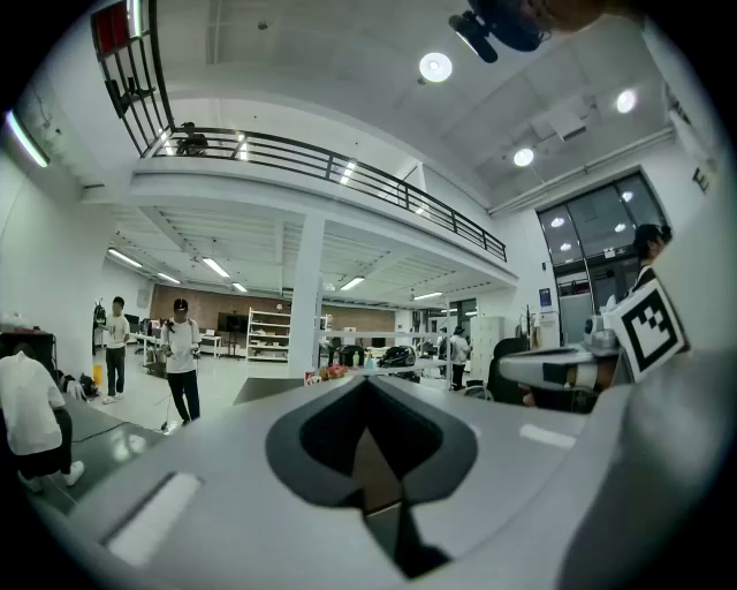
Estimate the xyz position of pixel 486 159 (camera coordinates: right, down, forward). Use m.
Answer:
(3.202, -3.552, 3.283)

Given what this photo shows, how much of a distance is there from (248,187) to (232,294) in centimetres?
502.9

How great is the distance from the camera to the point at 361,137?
3.385 meters

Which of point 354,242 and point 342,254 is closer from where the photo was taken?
point 354,242

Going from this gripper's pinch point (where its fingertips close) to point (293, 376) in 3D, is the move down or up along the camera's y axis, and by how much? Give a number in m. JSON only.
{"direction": "down", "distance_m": 0.646}

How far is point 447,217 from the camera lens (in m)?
2.907

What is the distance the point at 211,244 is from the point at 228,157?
70.13 inches

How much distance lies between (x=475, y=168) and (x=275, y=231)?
5.210m

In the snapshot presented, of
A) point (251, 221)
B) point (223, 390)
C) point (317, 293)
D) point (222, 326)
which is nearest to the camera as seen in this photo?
point (317, 293)

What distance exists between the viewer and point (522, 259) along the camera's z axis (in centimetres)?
368.8

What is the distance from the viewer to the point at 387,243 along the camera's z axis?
2.133 m

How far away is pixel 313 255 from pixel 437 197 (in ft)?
10.080

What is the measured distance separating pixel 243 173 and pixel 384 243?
172.2 centimetres

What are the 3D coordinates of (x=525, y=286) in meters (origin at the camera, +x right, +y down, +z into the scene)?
(4.206, -0.237, 3.557)

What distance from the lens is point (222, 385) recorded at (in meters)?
2.605

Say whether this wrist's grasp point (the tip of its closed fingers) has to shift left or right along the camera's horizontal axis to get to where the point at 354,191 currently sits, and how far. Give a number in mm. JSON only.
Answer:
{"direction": "left", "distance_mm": 113}

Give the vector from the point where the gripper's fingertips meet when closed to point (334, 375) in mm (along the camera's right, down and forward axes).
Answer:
(-193, 453, 929)

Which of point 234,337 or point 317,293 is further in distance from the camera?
point 234,337

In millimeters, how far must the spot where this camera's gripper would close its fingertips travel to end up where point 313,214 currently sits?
1798

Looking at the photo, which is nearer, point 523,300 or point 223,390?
point 223,390

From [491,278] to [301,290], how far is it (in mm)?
3746

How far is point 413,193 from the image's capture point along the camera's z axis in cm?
273.4

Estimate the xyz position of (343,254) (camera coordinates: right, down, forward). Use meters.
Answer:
(-0.359, -0.741, 3.045)

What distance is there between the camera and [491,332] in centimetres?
393.3

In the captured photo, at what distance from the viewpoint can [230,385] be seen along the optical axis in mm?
2675

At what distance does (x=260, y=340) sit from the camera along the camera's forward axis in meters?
5.137

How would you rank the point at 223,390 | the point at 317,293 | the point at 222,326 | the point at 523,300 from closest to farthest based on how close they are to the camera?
the point at 317,293
the point at 223,390
the point at 523,300
the point at 222,326
